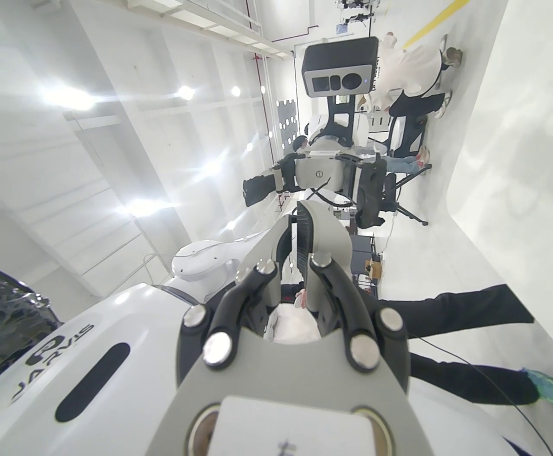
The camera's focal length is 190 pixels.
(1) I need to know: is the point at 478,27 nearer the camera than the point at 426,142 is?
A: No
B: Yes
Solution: B: Yes
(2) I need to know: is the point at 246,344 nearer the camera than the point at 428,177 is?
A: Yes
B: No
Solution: A: Yes
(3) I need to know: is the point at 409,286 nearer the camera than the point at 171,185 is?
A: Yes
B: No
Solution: A: Yes
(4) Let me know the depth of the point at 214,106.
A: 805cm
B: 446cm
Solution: B: 446cm
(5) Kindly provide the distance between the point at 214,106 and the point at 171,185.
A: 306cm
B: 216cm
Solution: B: 216cm
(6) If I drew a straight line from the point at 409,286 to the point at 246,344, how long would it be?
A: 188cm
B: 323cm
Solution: B: 323cm
